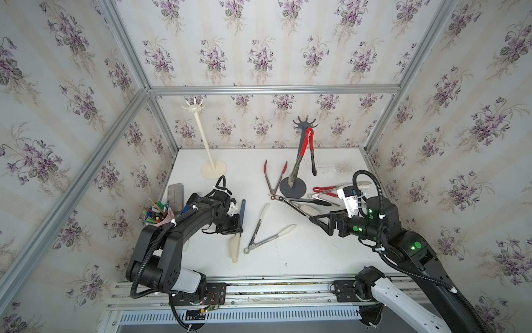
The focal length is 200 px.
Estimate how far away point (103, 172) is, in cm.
72.5
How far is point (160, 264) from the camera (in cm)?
43.1
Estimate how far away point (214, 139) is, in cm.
121.7
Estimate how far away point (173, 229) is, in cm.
48.1
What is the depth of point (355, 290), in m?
0.731
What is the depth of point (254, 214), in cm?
95.3
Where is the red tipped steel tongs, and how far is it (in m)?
(272, 191), 1.025 m
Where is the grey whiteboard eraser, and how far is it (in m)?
(175, 192), 0.996 m
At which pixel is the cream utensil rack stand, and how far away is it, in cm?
(212, 169), 112.1 cm
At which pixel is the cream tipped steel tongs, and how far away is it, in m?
(252, 244), 0.848 m
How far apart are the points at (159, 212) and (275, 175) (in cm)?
57.3
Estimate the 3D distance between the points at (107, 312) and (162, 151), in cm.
73.4
